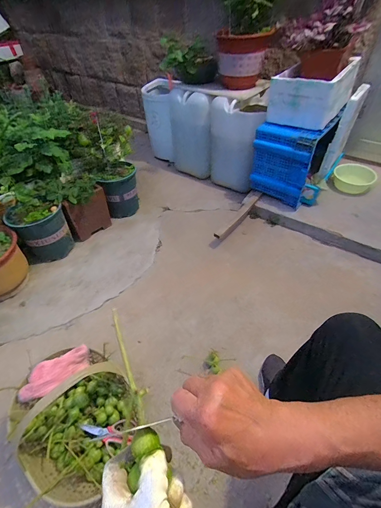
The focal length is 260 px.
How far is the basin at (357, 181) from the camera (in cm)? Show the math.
Edge pixels: (331, 178), (377, 178)
Real size ≈ 26.4 cm
Size in pixels = 377 − 331 = 46 px
Distance = focal length × real size ÷ size in pixels = 260 × 26.4 ÷ 46 = 149.2 cm
